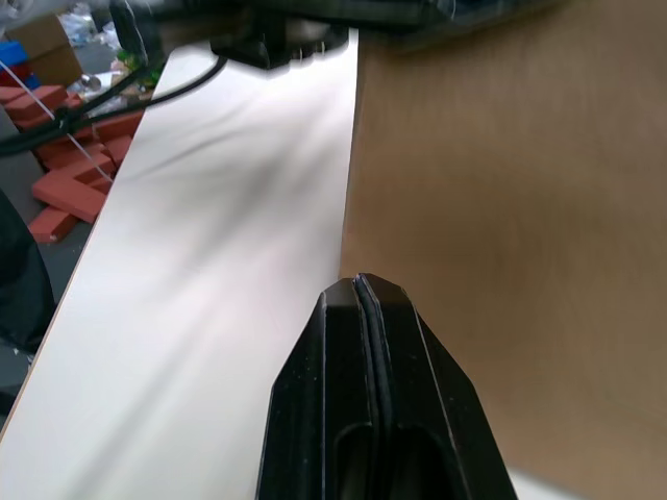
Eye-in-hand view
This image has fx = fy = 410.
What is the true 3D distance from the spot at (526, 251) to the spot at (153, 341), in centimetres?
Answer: Close to 13.5 centimetres.
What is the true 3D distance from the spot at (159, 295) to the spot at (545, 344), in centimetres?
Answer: Close to 14.6 centimetres.
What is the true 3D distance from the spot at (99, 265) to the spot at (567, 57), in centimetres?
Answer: Close to 19.6 centimetres.
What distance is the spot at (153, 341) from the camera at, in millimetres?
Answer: 159 millimetres.
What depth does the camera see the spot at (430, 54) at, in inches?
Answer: That's 3.8 inches.
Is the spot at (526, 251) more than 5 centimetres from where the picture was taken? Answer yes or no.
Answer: yes
